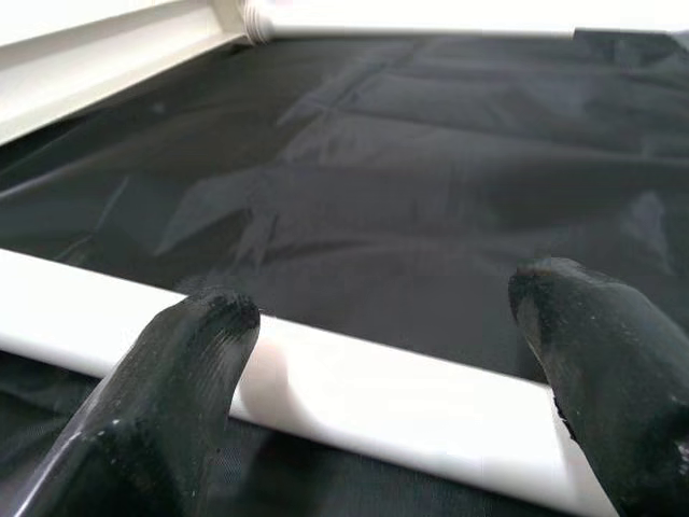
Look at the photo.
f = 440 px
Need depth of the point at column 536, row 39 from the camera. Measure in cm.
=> 48.0 centimeters
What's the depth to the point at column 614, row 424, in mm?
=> 65 millimeters
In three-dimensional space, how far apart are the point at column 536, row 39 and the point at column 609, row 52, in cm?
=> 8.3 centimeters
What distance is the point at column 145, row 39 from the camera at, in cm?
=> 39.1 centimeters
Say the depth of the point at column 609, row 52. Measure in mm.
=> 425 millimeters
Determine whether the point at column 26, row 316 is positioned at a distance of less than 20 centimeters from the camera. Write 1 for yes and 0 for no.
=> 1
